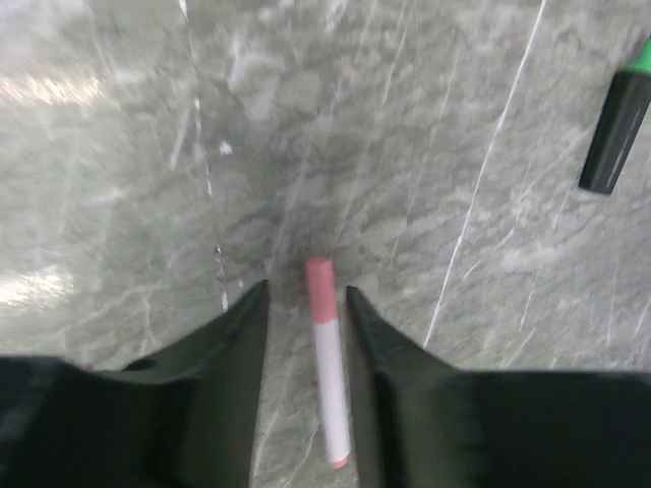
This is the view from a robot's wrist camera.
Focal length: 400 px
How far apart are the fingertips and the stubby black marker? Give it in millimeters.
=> 236
